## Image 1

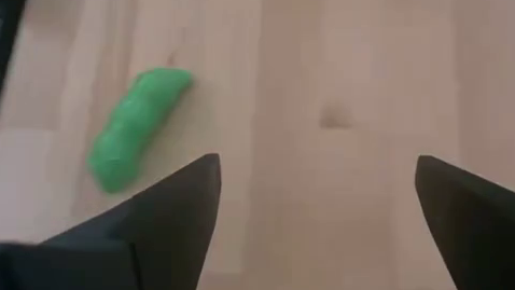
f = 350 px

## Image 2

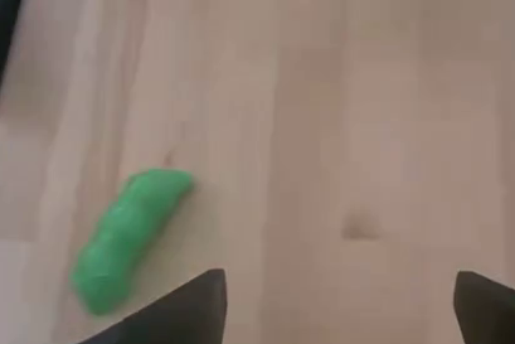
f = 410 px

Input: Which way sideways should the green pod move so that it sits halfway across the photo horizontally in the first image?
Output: right
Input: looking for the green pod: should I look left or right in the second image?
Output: left
